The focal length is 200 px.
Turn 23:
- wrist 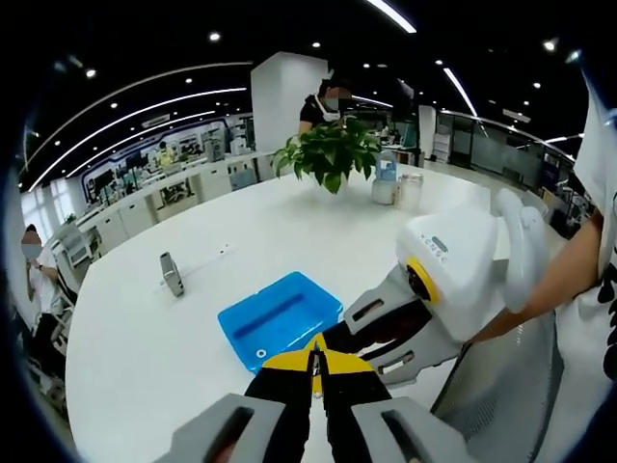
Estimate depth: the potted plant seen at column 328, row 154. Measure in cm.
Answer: 58.1 cm
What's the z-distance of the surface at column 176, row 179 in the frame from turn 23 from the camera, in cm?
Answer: 197.1 cm
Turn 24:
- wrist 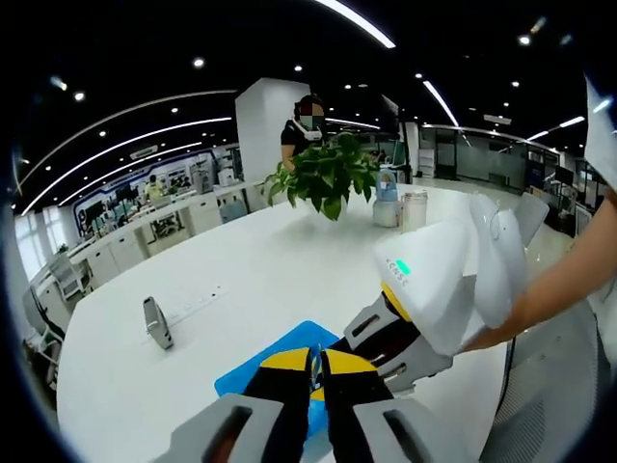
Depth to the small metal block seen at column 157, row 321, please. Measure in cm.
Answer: 26.9 cm
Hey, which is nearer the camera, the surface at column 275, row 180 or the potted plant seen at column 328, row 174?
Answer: the potted plant seen at column 328, row 174
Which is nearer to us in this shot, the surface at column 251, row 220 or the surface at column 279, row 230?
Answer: the surface at column 279, row 230
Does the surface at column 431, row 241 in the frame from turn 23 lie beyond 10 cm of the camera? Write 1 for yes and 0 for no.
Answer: 0
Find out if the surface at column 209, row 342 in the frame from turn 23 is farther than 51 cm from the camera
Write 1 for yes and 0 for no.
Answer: 0
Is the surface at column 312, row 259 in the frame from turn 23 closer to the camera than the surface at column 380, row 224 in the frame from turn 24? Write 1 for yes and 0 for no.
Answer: 1
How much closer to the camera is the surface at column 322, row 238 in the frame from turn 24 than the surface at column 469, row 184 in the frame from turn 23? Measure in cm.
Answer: 42.4 cm
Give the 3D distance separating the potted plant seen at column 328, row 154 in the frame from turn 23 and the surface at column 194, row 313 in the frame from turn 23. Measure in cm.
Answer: 56.4 cm
